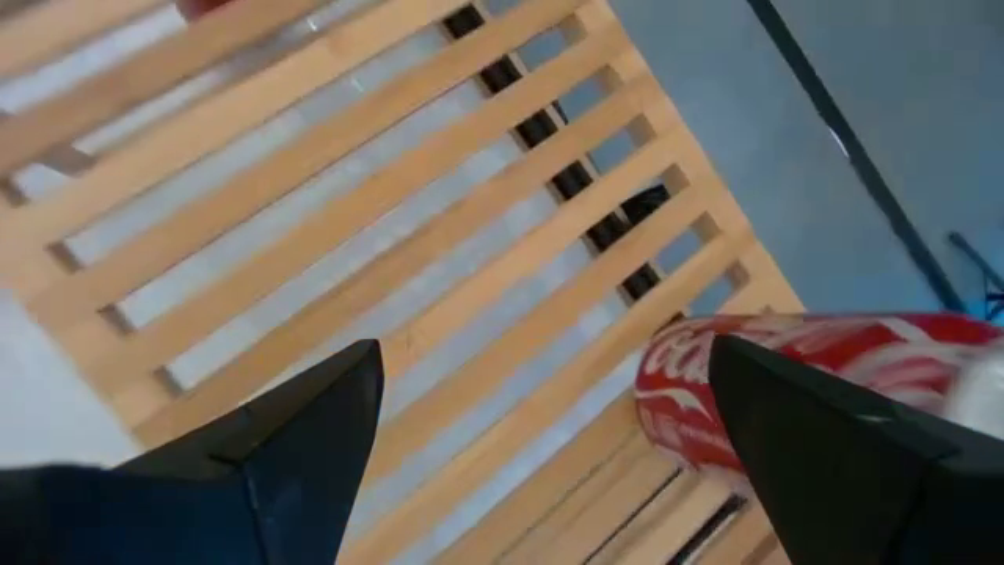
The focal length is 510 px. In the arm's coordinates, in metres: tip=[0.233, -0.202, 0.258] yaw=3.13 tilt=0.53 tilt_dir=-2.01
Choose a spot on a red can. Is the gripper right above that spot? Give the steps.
Red can: pixel (885, 353)
Where the gripper would land: (471, 356)
Gap right in the image ≈ 0.096 m
Gap up in the image ≈ 0.002 m
Image right, in the arm's axes = (cos(yaw), sin(yaw)) = (cos(3.13), sin(3.13)) = (-1.000, 0.012)
Image up, in the arm's axes = (-sin(yaw), cos(yaw)) = (-0.012, -1.000)
Move = gap right × image right + gap up × image up = 0.096 × (-1.000, 0.012) + 0.002 × (-0.012, -1.000) = (-0.096, -0.001) m
Goal = tip + move = (0.233, -0.202) + (-0.096, -0.001) = (0.137, -0.203) m
Length of the move = √((-0.096)² + (-0.001)²) = 0.096 m
Lined up (within 0.02 m)? 0.096 ≥ 0.02, so no
